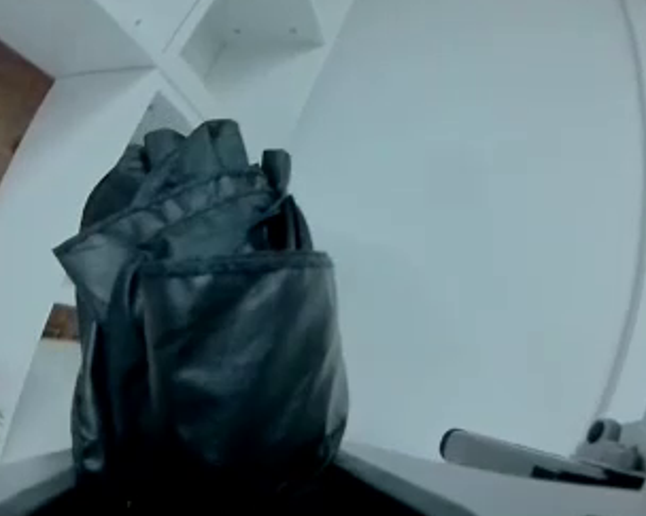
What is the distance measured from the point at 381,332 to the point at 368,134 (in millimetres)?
450

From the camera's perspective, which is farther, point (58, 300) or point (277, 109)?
point (277, 109)

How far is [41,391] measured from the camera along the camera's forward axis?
38.2cm

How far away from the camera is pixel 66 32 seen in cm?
22.8

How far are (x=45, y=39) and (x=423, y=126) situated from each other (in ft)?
2.433

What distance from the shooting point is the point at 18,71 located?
32.3 centimetres

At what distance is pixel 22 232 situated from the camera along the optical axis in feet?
0.846

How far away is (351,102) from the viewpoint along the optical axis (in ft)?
2.616

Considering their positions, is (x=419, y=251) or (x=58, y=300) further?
(x=419, y=251)

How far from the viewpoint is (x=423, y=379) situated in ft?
1.991

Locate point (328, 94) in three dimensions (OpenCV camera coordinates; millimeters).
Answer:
(30, -426, 815)

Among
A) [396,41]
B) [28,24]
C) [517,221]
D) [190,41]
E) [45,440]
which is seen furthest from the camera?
[396,41]

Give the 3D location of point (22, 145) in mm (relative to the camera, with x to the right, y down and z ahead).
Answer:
(-399, -170, 304)

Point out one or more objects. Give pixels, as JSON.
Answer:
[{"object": "umbrella", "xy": [209, 319]}]

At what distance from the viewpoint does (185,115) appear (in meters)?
0.329

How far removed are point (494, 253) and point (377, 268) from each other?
0.237m

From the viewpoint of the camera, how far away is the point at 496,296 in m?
0.628

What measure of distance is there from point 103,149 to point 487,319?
67.9cm
